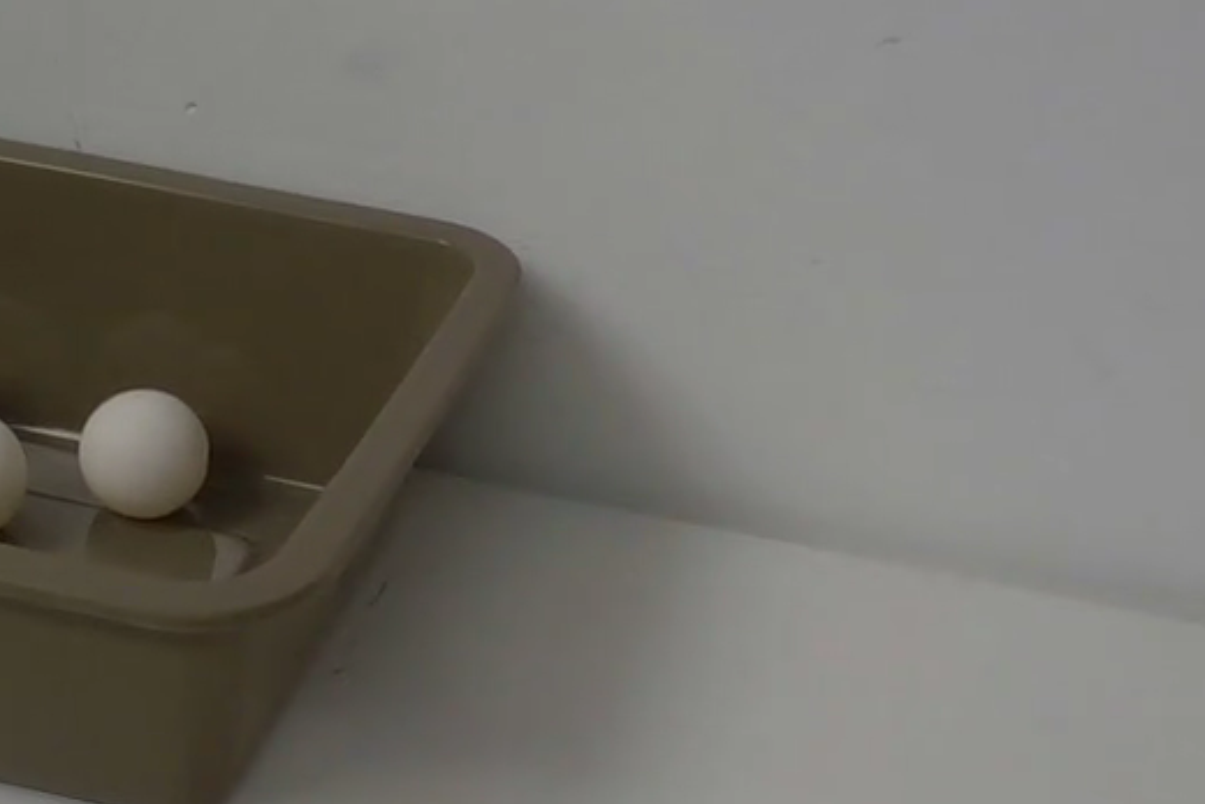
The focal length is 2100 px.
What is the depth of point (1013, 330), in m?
0.636
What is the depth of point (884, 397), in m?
0.660
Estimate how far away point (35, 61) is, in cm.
68.2
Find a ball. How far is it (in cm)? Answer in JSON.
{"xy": [144, 446], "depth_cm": 64.7}
